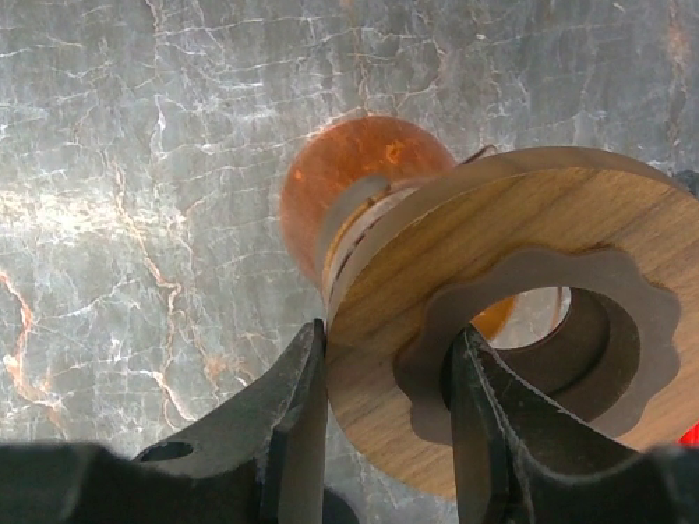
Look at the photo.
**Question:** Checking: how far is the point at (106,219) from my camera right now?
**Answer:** That's 28.1 centimeters.

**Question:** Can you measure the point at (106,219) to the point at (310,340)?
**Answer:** The distance is about 18.5 centimeters.

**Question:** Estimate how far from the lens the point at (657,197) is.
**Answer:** The depth is 11.9 centimeters.

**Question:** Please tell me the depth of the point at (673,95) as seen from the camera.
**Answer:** It's about 30.1 centimeters away.

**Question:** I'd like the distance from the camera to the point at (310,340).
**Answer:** Depth: 13.1 centimeters.

